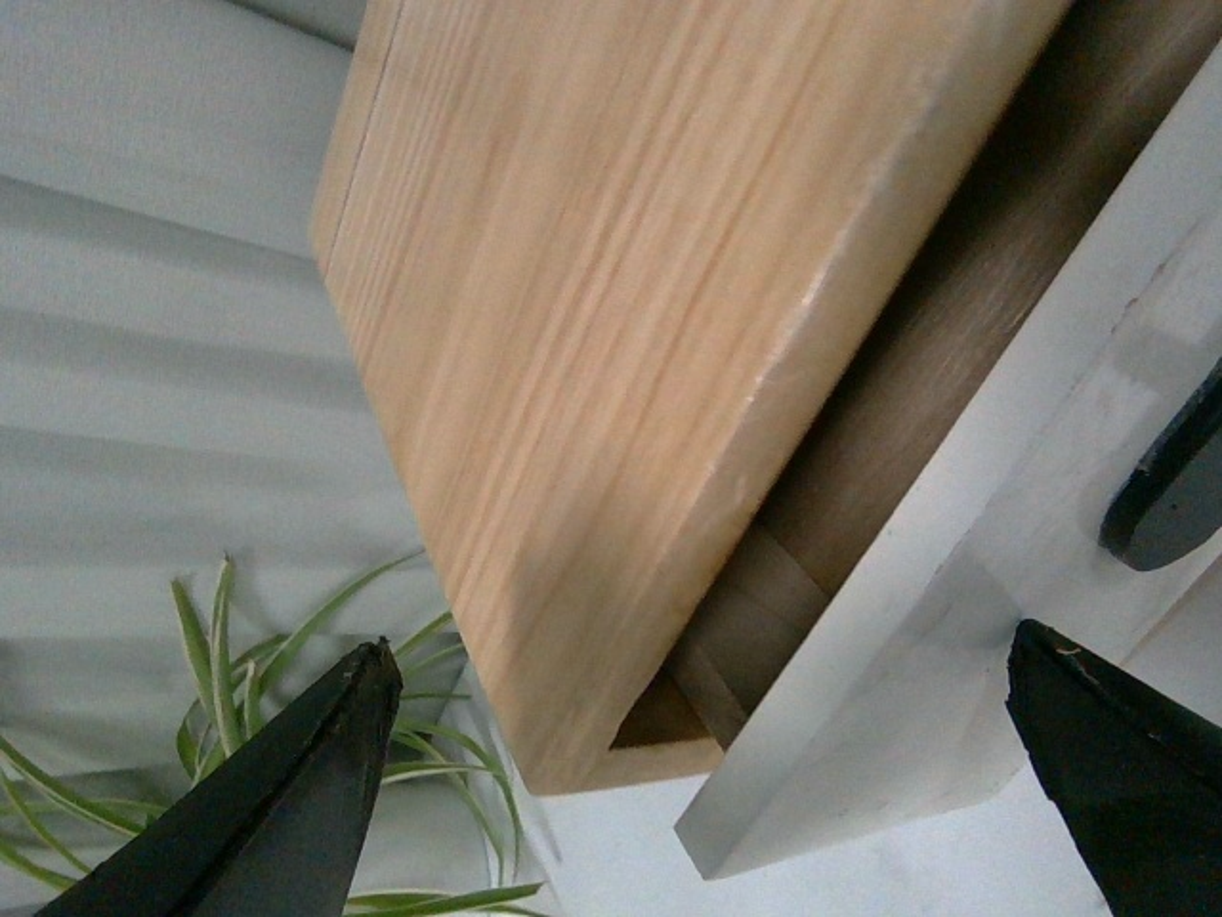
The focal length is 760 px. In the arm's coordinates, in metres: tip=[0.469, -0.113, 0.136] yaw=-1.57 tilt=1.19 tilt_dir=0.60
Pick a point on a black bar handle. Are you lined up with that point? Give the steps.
Black bar handle: pixel (1169, 488)
Spot straight below the gripper: (678, 629)
Offset right in the picture ≈ 0.047 m
Offset up in the picture ≈ 0.016 m
Picture right, in the arm's axes = (cos(yaw), sin(yaw)) = (cos(-1.57), sin(-1.57)) = (0.001, -1.000)
Picture up, in the arm's axes = (-sin(yaw), cos(yaw)) = (1.000, 0.001)
Move = offset right × picture right + offset up × picture up = 0.047 × (0.001, -1.000) + 0.016 × (1.000, 0.001) = (0.016, -0.047) m
Target = tip + move = (0.469, -0.113) + (0.016, -0.047) = (0.485, -0.160) m
Length of the move = √(0.016² + (-0.047)²) = 0.050 m
Lined up (within 0.02 m)? 0.050 ≥ 0.02, so no
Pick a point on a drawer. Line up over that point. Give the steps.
Drawer: pixel (917, 633)
Spot straight below the gripper: (678, 629)
Offset right in the picture ≈ 0.027 m
Offset up in the picture ≈ -0.002 m
Picture right, in the arm's axes = (cos(yaw), sin(yaw)) = (cos(-1.57), sin(-1.57)) = (0.001, -1.000)
Picture up, in the arm's axes = (-sin(yaw), cos(yaw)) = (1.000, 0.001)
Move = offset right × picture right + offset up × picture up = 0.027 × (0.001, -1.000) + (-0.002) × (1.000, 0.001) = (-0.002, -0.027) m
Target = tip + move = (0.469, -0.113) + (-0.002, -0.027) = (0.467, -0.140) m
Length of the move = √((-0.002)² + (-0.027)²) = 0.027 m
Lined up already (within 0.02 m)? 0.027 ≥ 0.02, so no
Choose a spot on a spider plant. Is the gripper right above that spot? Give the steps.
Spider plant: pixel (251, 669)
Spot straight below the gripper: (678, 629)
Offset right in the picture ≈ -0.433 m
Offset up in the picture ≈ 0.025 m (as if seen from straight overhead; perspective puts the point's pixel below the landing spot)
Picture right, in the arm's axes = (cos(yaw), sin(yaw)) = (cos(-1.57), sin(-1.57)) = (0.001, -1.000)
Picture up, in the arm's axes = (-sin(yaw), cos(yaw)) = (1.000, 0.001)
Move = offset right × picture right + offset up × picture up = -0.433 × (0.001, -1.000) + 0.025 × (1.000, 0.001) = (0.025, 0.433) m
Target = tip + move = (0.469, -0.113) + (0.025, 0.433) = (0.494, 0.320) m
Length of the move = √(0.025² + 0.433²) = 0.434 m
Lined up (within 0.02 m)? 0.434 ≥ 0.02, so no
